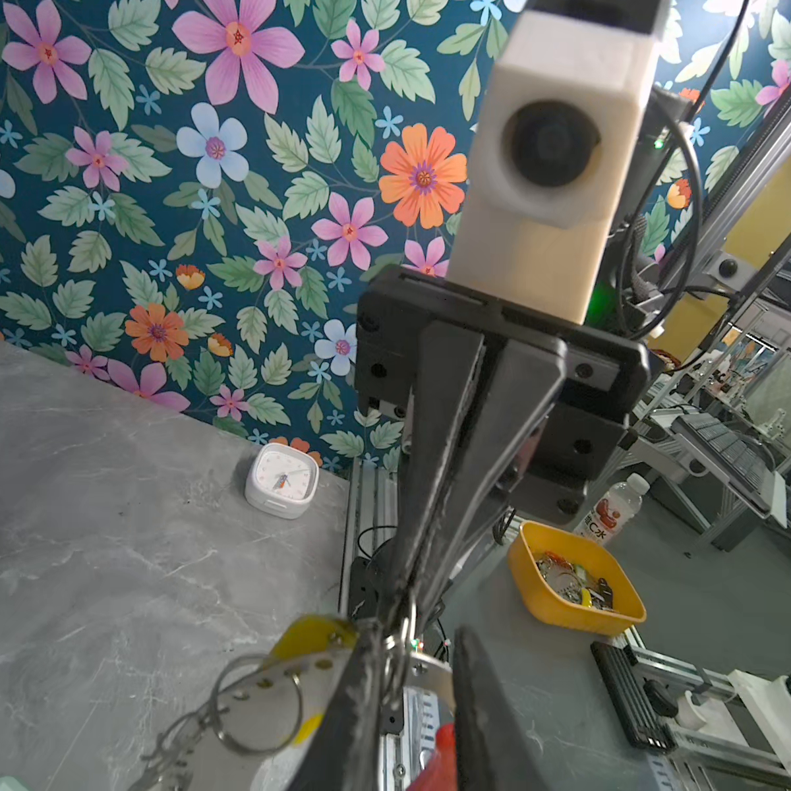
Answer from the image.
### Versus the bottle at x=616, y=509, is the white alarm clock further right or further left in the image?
left

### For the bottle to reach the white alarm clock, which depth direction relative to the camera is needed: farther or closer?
closer

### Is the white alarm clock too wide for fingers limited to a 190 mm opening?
no

